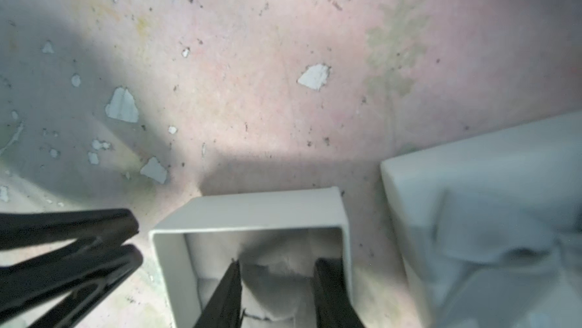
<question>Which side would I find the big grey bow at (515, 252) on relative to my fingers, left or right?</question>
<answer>For the big grey bow at (515, 252), it's right.</answer>
